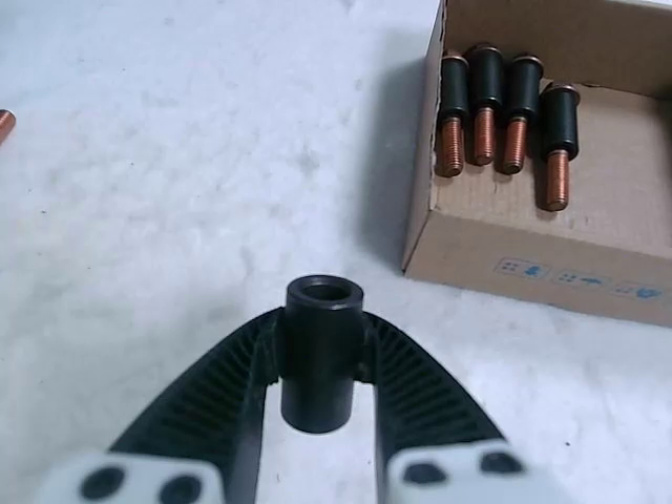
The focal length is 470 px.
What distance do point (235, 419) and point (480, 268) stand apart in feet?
0.399

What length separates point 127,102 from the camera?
255mm

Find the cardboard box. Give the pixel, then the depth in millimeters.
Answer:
[545,257], 169 millimeters

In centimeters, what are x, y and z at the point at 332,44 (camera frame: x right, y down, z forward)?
(-0.8, -12.4, 28.3)

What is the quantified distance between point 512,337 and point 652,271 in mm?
57

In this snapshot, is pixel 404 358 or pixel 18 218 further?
pixel 18 218

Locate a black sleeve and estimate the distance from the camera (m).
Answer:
(319, 347), 0.119 m

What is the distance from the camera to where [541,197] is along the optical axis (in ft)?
0.742

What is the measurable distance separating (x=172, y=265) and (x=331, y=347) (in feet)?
0.378

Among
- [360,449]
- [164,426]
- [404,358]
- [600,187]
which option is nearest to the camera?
[164,426]

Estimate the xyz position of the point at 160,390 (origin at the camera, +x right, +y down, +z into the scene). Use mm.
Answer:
(-71, 52, 181)

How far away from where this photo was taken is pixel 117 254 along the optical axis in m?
0.209

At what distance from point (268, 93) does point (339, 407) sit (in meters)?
0.190

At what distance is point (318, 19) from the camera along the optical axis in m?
0.295

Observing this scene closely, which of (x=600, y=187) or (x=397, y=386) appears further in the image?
(x=600, y=187)

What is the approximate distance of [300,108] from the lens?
0.841 ft

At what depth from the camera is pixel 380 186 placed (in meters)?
0.232

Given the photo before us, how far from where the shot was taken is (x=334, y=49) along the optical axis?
0.281 meters

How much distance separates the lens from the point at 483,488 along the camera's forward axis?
0.238 ft
